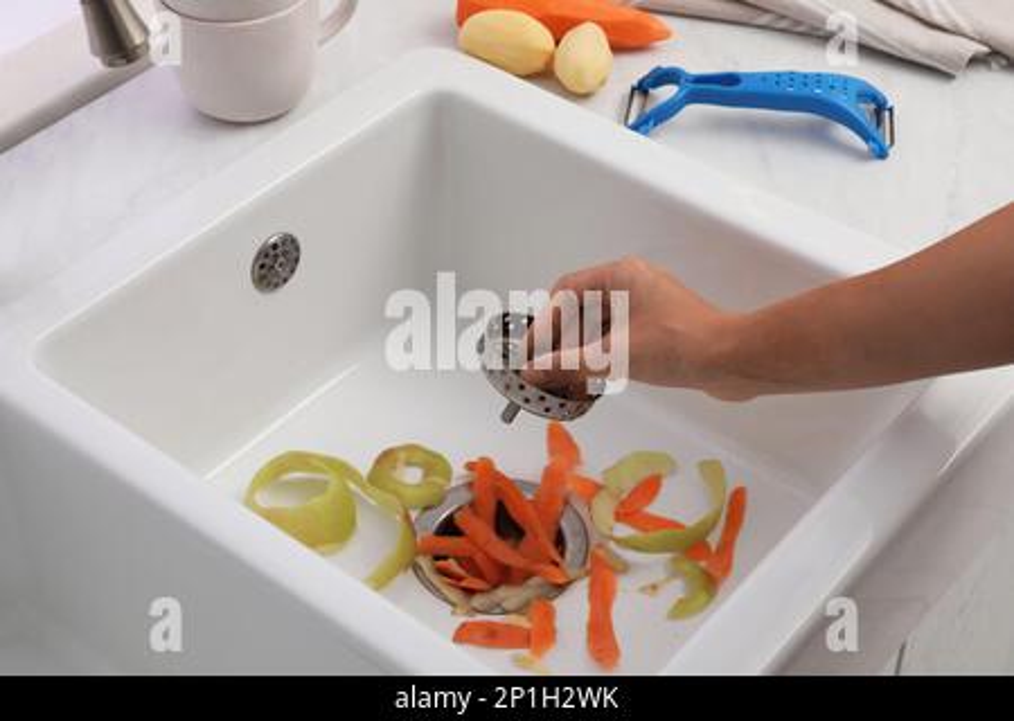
**How far away does the blue vegetable peeler sit from the point where this was shot (m)?**
1.74

**The length of the blue vegetable peeler is what (m)?**
0.18

**Can you tell whether the potato near (508,41) is broader than 0.024 m?**
Yes

**From the blue vegetable peeler near (769,98), how far is the potato near (508,41) (m)?**
0.19

**The potato near (508,41) — how long is it (m)?**
0.06

